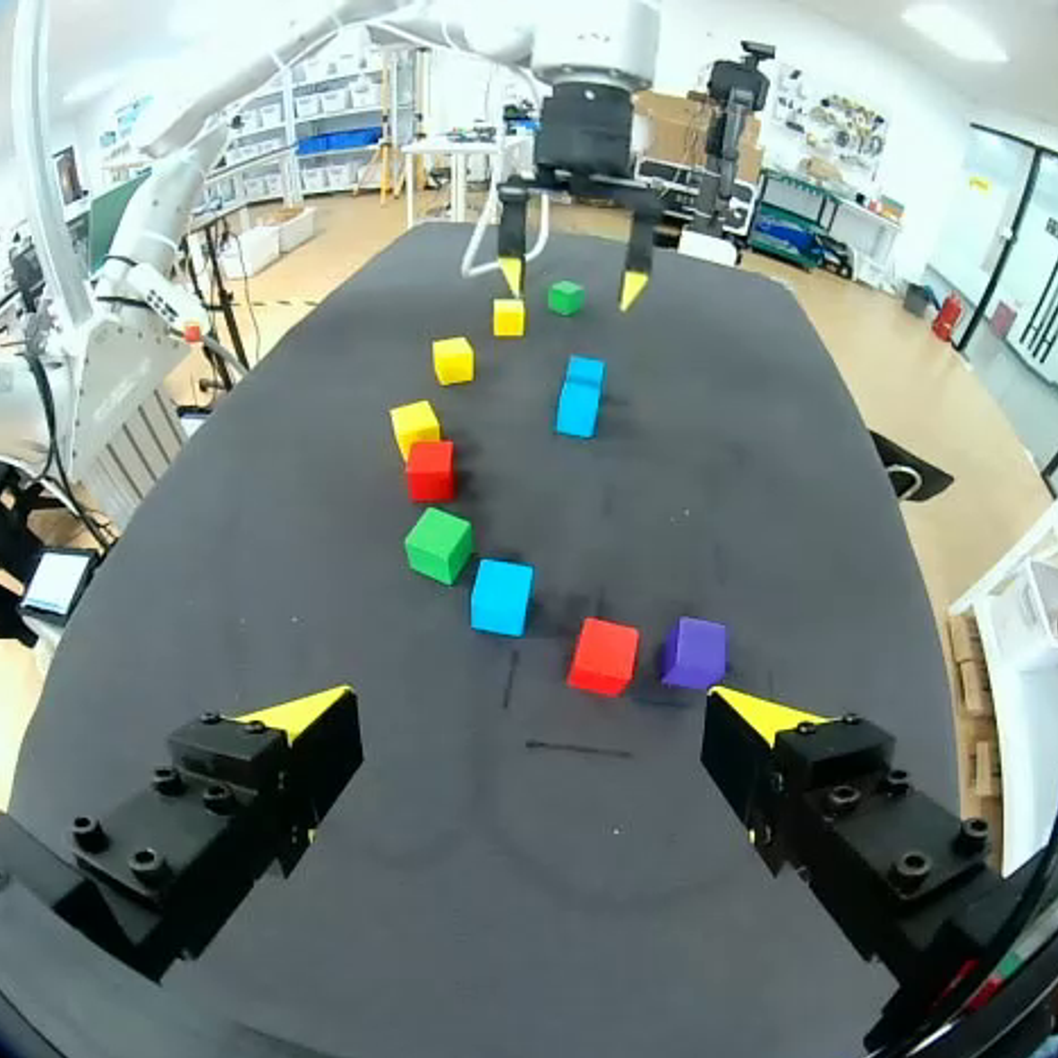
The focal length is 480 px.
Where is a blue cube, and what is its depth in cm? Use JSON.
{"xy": [501, 587], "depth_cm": 25.7}
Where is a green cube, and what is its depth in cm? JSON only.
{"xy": [440, 538], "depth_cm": 27.5}
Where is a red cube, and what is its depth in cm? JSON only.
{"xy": [608, 646], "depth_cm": 24.1}
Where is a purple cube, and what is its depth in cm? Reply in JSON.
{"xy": [694, 662], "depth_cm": 24.0}
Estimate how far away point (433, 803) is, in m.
0.208
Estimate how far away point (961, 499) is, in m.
1.536
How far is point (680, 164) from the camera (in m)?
2.408
